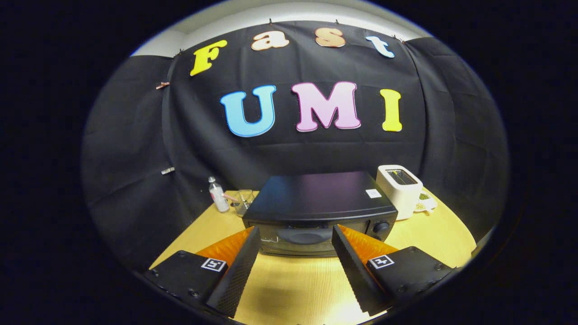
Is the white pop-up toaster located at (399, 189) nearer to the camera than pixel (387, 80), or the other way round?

The white pop-up toaster located at (399, 189)

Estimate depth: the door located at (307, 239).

25 cm

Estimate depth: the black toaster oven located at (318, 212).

27 cm

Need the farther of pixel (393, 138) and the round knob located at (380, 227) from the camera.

Pixel (393, 138)

